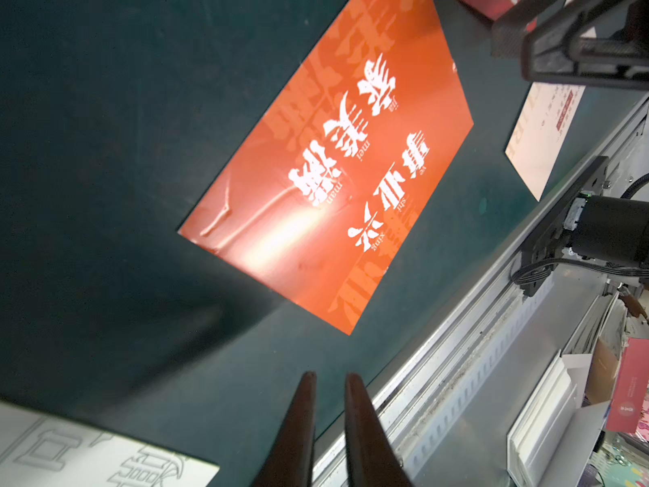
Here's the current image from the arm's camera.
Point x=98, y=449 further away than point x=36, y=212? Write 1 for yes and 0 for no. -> 1
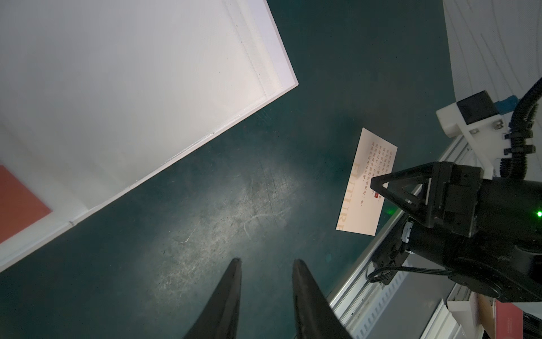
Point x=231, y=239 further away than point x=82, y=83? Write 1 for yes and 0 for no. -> 1
